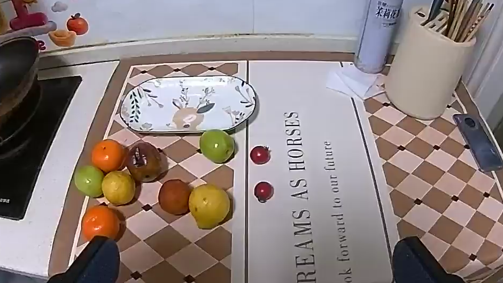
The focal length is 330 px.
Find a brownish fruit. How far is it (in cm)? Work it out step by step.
Pixel: (176, 192)
Opposite edges: (172, 214), (176, 179)
Span in pixels = sqrt((176 - 172)^2 + (214 - 179)^2) = 35 px
True span: about 5.5 cm
Depth = focal length * true span / span in pixels = 330 * 5.5 / 35 = 51.9 cm
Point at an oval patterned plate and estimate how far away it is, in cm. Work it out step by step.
Pixel: (164, 105)
Opposite edges: (120, 107), (256, 102)
Span in pixels = sqrt((256 - 120)^2 + (107 - 102)^2) = 136 px
True span: about 28.1 cm
Depth = focal length * true span / span in pixels = 330 * 28.1 / 136 = 68.2 cm
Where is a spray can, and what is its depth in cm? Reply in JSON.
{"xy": [384, 8], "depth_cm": 61.0}
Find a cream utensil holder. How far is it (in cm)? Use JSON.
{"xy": [428, 64], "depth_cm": 55.6}
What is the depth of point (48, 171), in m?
0.569
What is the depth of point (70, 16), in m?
0.687
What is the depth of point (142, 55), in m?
0.786
